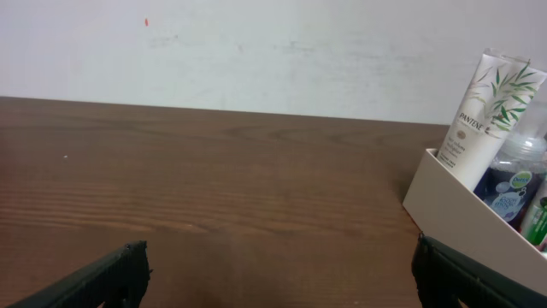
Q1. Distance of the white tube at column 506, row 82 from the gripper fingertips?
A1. Approximately 11.4 inches.

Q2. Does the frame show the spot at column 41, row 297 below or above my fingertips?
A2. Below.

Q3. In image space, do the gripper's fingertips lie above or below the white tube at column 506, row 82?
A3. Below.

